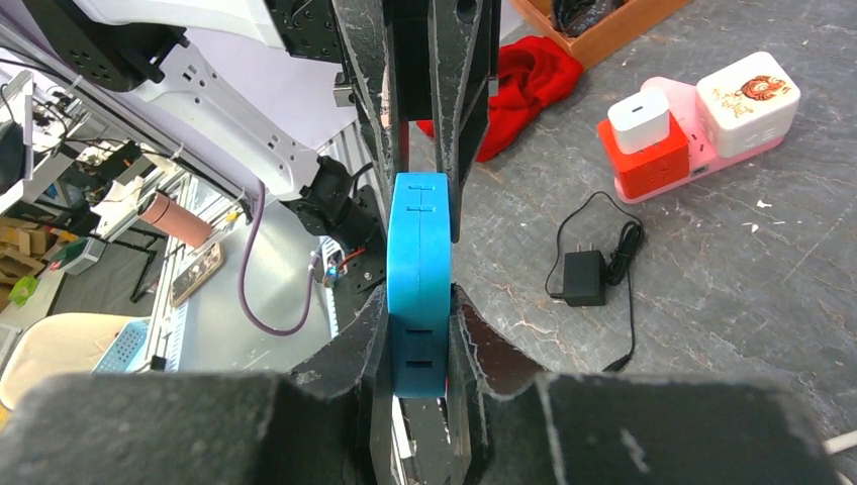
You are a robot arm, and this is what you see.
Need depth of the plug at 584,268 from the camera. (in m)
0.419 metres

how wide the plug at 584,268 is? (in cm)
3.8 centimetres

